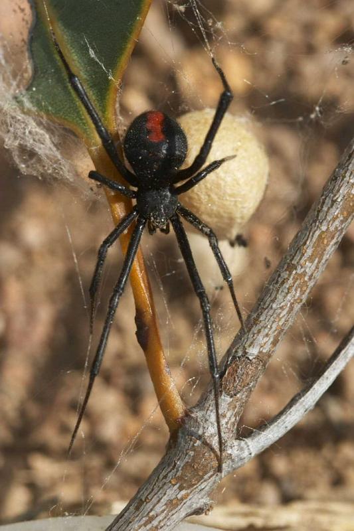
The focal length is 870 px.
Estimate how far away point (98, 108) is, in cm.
10.2
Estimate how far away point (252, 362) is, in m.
0.093
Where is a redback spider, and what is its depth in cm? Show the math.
Position in the image: (154, 210)
Edge pixels: (48, 17), (220, 468)
Size in the image = √((220 − 48)² + (468 − 17)²) = 483 px
True size ≈ 6.0 cm
Depth = focal length × true size / size in the image = 870 × 6.0 / 483 = 10.8 cm
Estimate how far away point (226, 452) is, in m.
0.093
